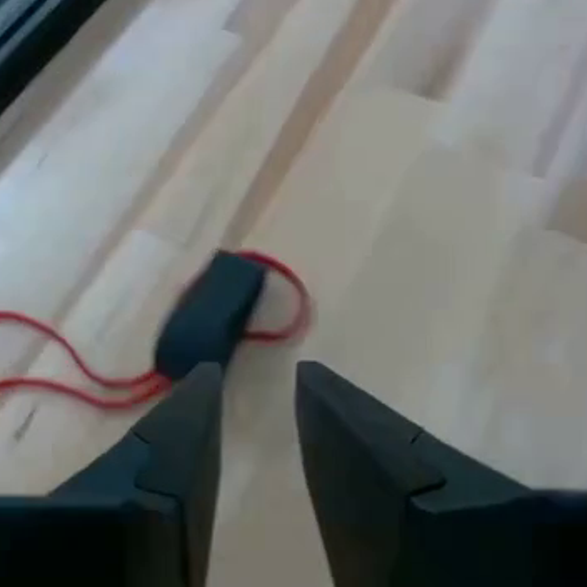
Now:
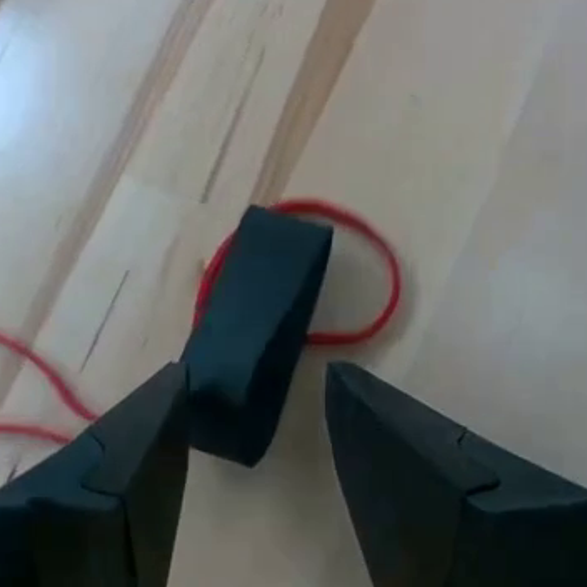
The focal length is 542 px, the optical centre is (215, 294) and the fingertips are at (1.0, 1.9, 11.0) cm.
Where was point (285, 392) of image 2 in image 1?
[227, 362]
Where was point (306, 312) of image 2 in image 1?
[244, 317]
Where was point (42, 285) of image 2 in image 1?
[70, 290]
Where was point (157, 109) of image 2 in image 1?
[162, 187]
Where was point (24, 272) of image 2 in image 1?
[56, 281]
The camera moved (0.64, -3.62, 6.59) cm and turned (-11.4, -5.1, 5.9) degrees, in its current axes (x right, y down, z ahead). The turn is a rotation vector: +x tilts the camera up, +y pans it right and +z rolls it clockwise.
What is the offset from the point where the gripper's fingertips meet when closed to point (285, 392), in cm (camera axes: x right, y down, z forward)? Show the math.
Same point in image 1: (227, 362)
Lens distortion: small
Corrected for the turn = (227, 362) rotated by (11.4, 5.1, -5.9) degrees = (277, 250)
Disparity in y = 250 - 392 = -142 px
Pixels from centre = 250 - 294 = -44 px
Depth = (focal length · move down - pixels from centre · move ahead) / disparity = (542 · (-3.62) - (-44) · 6.59) / (-142) = (-1962.04 - (-289.96)) / (-142) = -1672.08 / (-142) = 11.8 cm
Right of the camera = (x - centre x) · depth / focal length = (285 - 215) · 11.8 / 542 = 1.5 cm
Down from the camera = (y - centre y) · depth / focal length = (392 - 294) · 11.8 / 542 = 2.1 cm
Offset = (right, down, depth) - fingertips = (1.5, 2.1, 11.8) - (1.0, 1.9, 11.0) = (0.5, 0.2, 0.8) cm
Would closing now pinch that exact spot? maybe
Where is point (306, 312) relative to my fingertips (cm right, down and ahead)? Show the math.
Same point in image 1: (244, 317)
Lens distortion: small
Corrected for the turn = (244, 317) rotated by (11.4, 5.1, -5.9) degrees = (290, 203)
Disparity in y = 203 - 312 = -109 px
Pixels from centre = 203 - 294 = -91 px
Depth = (focal length · move down - pixels from centre · move ahead) / disparity = (542 · (-3.62) - (-91) · 6.59) / (-109) = (-1962.04 - (-599.69)) / (-109) = -1362.35 / (-109) = 12.5 cm
Right of the camera = (x - centre x) · depth / focal length = (306 - 215) · 12.5 / 542 = 2.1 cm
Down from the camera = (y - centre y) · depth / focal length = (312 - 294) · 12.5 / 542 = 0.4 cm
Offset = (right, down, depth) - fingertips = (2.1, 0.4, 12.5) - (1.0, 1.9, 11.0) = (1.1, -1.5, 1.5) cm
Would closing now pinch that exact spot? no
